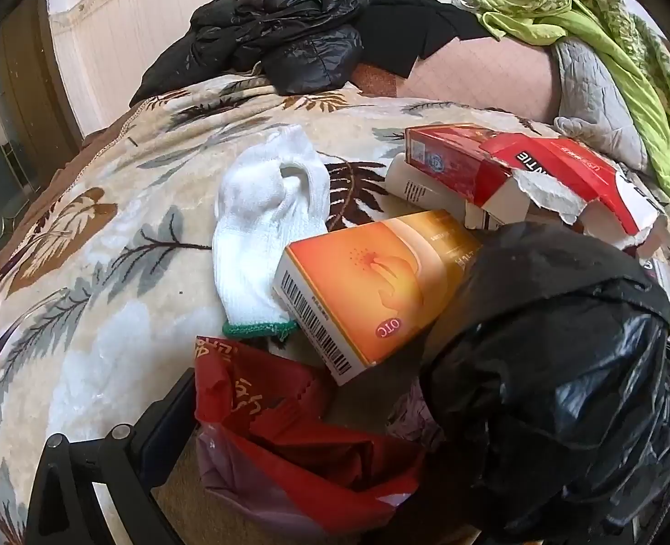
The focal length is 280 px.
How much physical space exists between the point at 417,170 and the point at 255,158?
0.320ft

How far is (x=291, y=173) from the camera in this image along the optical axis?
4.41 inches

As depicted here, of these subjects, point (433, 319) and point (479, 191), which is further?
point (479, 191)

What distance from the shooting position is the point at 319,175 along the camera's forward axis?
0.386 ft

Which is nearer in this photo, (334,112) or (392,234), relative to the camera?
(392,234)

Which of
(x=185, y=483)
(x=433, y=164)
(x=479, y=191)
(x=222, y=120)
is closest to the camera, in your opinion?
(x=185, y=483)

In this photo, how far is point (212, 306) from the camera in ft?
0.405

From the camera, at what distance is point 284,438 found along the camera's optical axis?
0.194ft

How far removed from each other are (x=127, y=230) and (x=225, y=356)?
0.168 meters

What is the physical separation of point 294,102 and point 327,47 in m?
0.134

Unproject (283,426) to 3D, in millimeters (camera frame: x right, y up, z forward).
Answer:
(-13, -39, 64)

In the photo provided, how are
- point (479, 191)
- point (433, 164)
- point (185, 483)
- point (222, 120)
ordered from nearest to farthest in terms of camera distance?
point (185, 483) < point (479, 191) < point (433, 164) < point (222, 120)

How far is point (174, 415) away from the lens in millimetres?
69

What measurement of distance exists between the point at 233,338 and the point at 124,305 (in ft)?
0.265

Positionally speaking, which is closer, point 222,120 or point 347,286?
point 347,286

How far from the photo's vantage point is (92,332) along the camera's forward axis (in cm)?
10.5

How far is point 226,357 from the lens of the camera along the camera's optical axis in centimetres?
7.9

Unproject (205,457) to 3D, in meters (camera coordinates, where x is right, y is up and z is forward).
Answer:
(-0.033, -0.047, 0.055)

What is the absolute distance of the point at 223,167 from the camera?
0.178 metres

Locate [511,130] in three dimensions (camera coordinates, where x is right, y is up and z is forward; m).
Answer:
(0.255, 0.209, 0.309)

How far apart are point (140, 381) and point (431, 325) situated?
0.395 ft

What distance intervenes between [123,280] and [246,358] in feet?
0.342

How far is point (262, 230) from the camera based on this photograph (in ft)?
0.366
